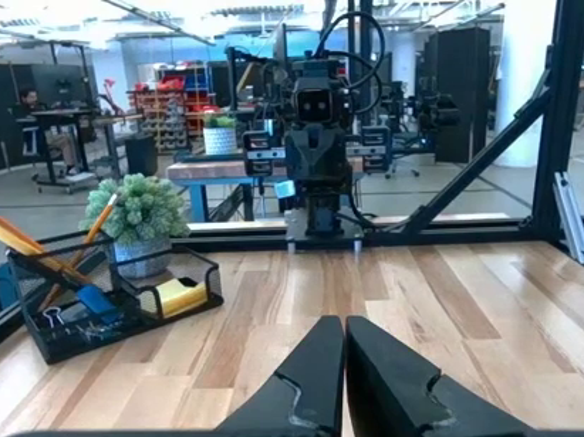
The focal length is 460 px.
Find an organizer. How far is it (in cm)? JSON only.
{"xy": [85, 328], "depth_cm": 49.5}
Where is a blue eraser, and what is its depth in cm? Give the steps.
Location: (93, 297)
Edges: (83, 287), (115, 320)
Span in the image = √((115 − 83)² + (320 − 287)²) = 46 px
True span ≈ 5.4 cm
Depth = focal length × true span ÷ span in the image = 460 × 5.4 ÷ 46 = 54.0 cm
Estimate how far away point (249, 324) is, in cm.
53.5
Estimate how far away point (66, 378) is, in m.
0.446
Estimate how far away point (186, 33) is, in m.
4.192
